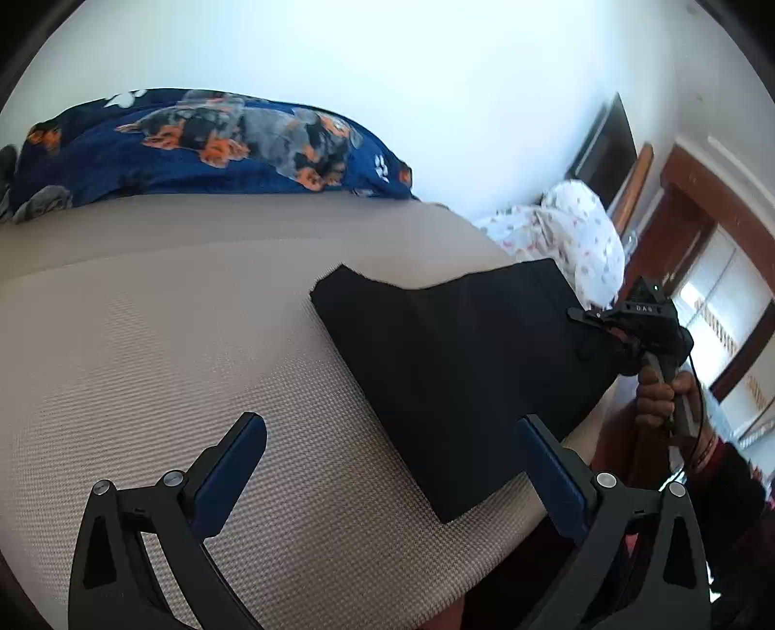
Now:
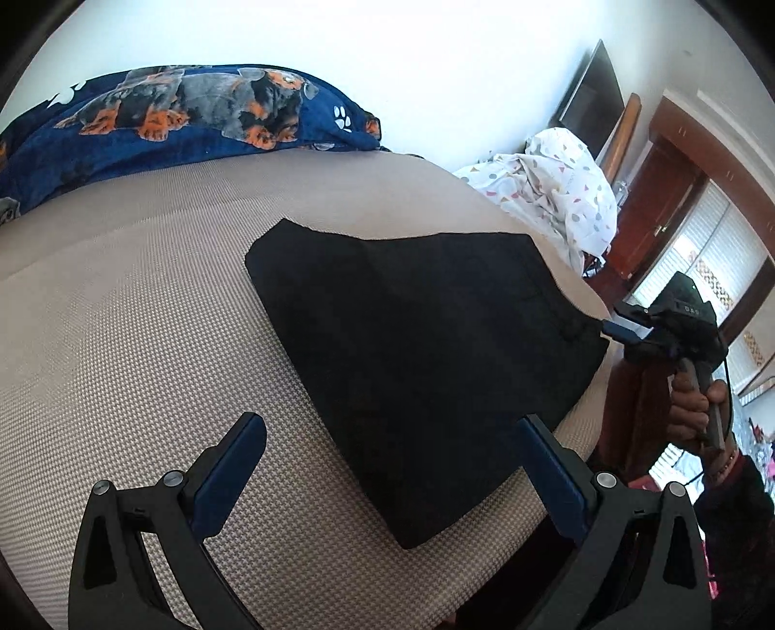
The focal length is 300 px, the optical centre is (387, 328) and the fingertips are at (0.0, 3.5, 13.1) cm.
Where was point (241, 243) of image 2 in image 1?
[305, 279]
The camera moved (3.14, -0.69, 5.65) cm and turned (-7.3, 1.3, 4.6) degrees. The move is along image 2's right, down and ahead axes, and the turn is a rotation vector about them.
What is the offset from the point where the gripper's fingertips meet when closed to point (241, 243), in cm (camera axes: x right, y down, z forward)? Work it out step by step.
In image 1: (305, 279)
Lens distortion: too large to triangulate
Depth: about 23.7 cm
Right of the camera: about -13.0 cm
Down from the camera: about -7.6 cm
From the fingertips = (right, down, depth) - fingertips = (-13.0, -7.6, 23.7) - (0.0, 3.5, 13.1) = (-13.0, -11.1, 10.6) cm
Would closing now pinch that exact spot? no
